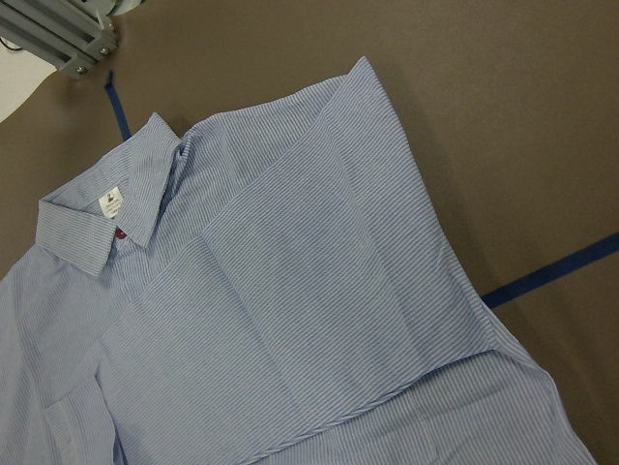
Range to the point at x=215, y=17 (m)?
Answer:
0.418
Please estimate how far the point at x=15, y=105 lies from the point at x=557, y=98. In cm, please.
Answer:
72.1
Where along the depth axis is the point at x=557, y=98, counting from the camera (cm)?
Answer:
29.8
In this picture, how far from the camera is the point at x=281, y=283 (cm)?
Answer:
34.4
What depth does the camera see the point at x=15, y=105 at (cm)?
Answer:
67.1
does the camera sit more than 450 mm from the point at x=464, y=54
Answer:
no
